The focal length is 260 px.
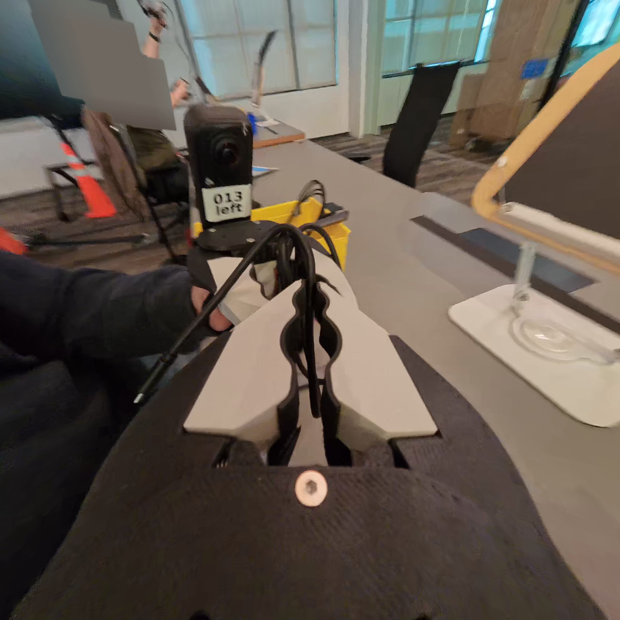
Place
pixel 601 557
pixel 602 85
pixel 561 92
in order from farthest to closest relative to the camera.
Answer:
pixel 561 92 > pixel 602 85 > pixel 601 557

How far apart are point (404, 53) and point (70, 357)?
619.6 cm

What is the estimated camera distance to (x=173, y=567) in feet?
0.132

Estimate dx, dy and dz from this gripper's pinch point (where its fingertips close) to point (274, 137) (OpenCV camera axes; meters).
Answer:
(-0.236, -1.125, 1.562)

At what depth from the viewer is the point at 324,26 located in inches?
154.95

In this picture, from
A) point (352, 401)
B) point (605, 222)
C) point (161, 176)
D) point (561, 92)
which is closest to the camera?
point (352, 401)

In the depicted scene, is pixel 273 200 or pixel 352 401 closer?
pixel 352 401

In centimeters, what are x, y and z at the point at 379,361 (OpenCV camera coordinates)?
(2.2, 1.6, 8.4)

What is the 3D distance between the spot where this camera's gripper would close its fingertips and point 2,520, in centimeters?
27.8

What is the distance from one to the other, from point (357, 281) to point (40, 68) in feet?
12.343

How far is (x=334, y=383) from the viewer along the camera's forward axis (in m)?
0.076

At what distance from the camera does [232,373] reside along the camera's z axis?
0.258ft

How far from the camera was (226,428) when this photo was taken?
64 mm

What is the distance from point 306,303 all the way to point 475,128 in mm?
4423

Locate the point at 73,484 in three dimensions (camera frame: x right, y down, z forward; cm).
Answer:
(-21.9, 16.1, 24.0)

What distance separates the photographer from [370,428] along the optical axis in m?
0.065

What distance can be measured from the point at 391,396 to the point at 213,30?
5368 mm

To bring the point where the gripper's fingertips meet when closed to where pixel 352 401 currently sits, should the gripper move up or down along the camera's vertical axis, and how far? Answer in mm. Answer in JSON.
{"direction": "down", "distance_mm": 40}

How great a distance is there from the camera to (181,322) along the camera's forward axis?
11.67 inches

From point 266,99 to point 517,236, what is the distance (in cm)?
486.5

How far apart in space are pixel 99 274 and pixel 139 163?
205.8 centimetres

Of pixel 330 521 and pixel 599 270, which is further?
pixel 599 270

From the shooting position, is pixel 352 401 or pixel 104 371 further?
pixel 104 371

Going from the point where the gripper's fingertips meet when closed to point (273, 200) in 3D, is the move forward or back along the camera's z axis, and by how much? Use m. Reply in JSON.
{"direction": "forward", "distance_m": 0.781}

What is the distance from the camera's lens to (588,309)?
1.371 feet

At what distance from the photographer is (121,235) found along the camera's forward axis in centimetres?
259.3

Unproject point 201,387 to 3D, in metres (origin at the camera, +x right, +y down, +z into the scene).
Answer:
(-0.031, 0.022, 0.074)
